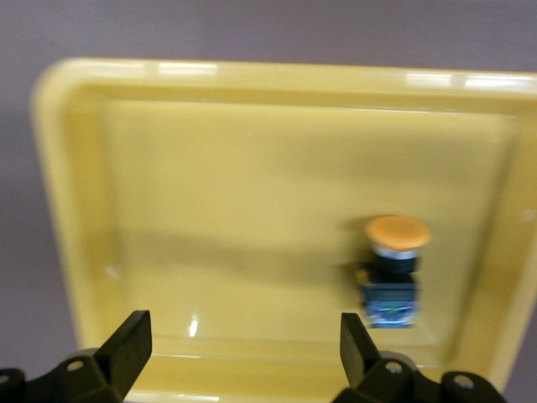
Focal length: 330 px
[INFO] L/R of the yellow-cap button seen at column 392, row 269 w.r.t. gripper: Right
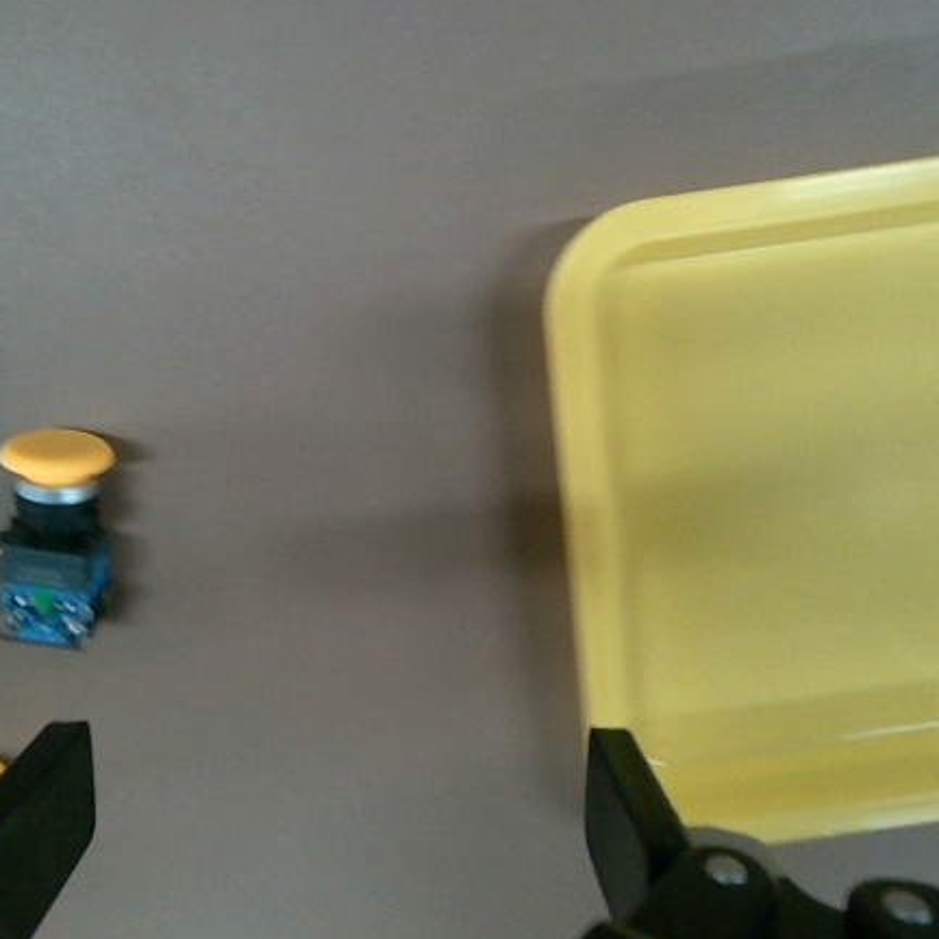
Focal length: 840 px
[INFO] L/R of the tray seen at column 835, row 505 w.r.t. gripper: Right
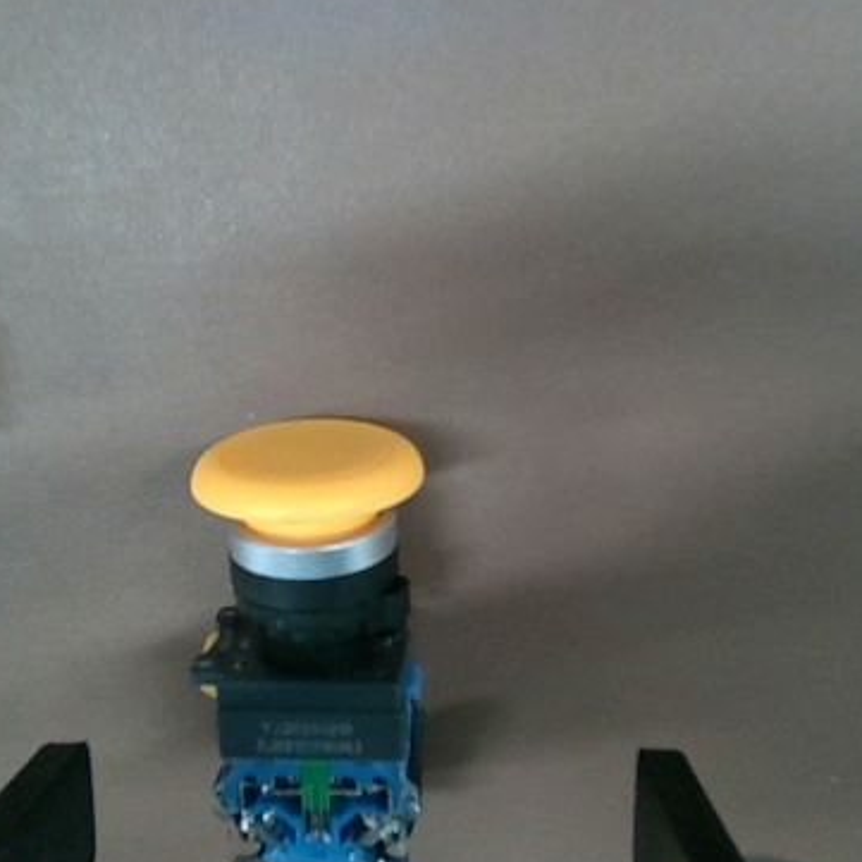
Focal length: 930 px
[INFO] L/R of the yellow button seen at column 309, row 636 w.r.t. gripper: Left
